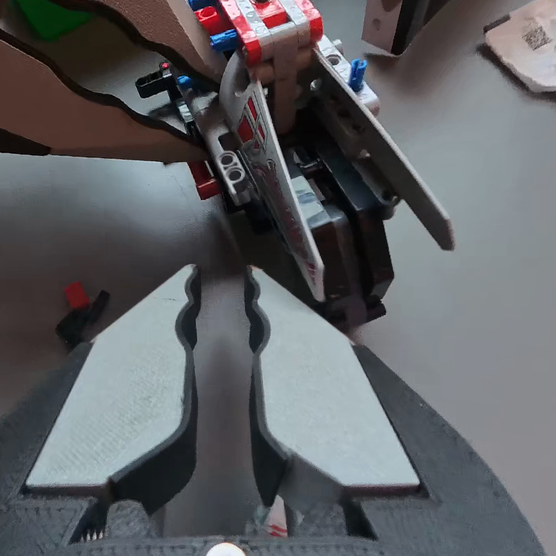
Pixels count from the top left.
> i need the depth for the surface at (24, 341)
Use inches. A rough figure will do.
The camera is 7 in from the surface at (24, 341).
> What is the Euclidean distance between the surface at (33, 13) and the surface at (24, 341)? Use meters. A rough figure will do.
Estimated: 0.21 m.
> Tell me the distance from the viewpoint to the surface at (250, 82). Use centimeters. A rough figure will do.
Roughly 12 cm from the viewpoint.
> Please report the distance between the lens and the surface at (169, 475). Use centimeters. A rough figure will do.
Approximately 7 cm.
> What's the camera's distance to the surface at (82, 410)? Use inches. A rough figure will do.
Around 3 in.
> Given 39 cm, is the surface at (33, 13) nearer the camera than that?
Yes
